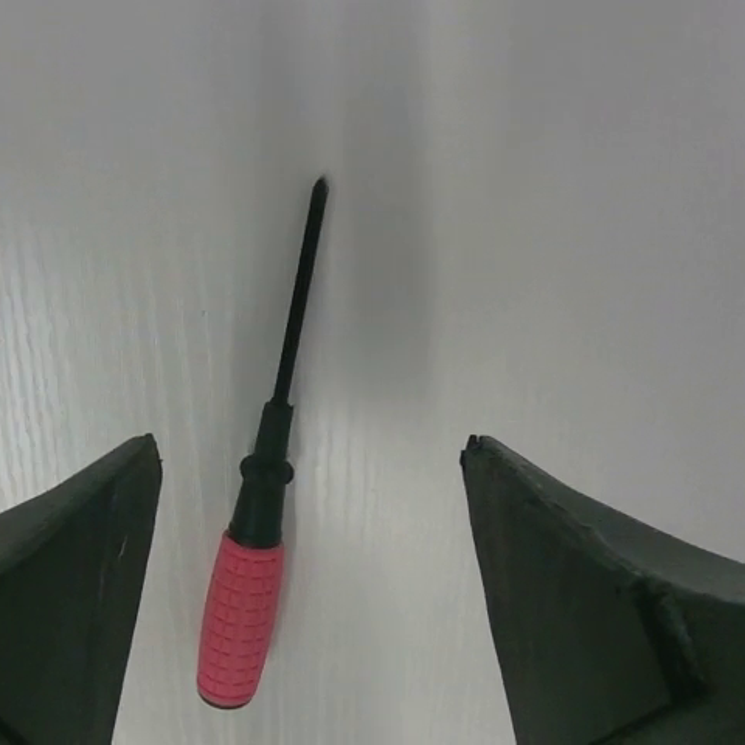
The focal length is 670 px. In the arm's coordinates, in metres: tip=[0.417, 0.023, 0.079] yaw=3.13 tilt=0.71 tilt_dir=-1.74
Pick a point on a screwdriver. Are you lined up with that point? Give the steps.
Screwdriver: at (236, 612)
Spot straight below the gripper: (288, 394)
Offset right in the image ≈ -0.018 m
Offset up in the image ≈ -0.065 m
Image right, in the arm's axes = (cos(yaw), sin(yaw)) = (cos(3.13), sin(3.13)) = (-1.000, 0.012)
Image up, in the arm's axes = (-sin(yaw), cos(yaw)) = (-0.012, -1.000)
Move = offset right × image right + offset up × image up = -0.018 × (-1.000, 0.012) + (-0.065) × (-0.012, -1.000) = (0.019, 0.065) m
Target = tip + move = (0.417, 0.023) + (0.019, 0.065) = (0.436, 0.088) m
Distance to move = √(0.019² + 0.065²) = 0.068 m
Lined up (within 0.02 m)? 0.068 ≥ 0.02, so no
